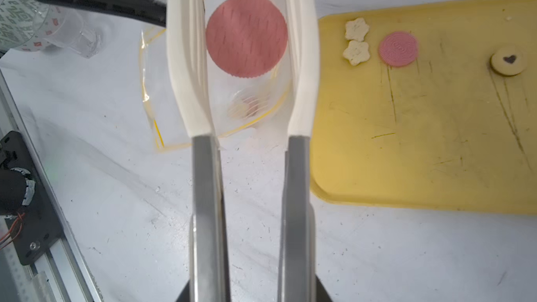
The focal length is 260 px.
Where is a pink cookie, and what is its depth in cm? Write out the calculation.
Location: (398, 46)
Endpoints: (398, 31), (398, 66)
Size in the image = 66 - 31 = 35 px
True size ~ 4.3 cm
Distance from the camera = focal length * true size / size in the image = 260 * 4.3 / 35 = 31.9 cm
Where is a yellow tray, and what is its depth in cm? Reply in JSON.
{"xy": [435, 134], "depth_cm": 28.9}
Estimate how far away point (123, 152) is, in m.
0.37
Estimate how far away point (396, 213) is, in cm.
28.1
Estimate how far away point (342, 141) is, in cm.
31.0
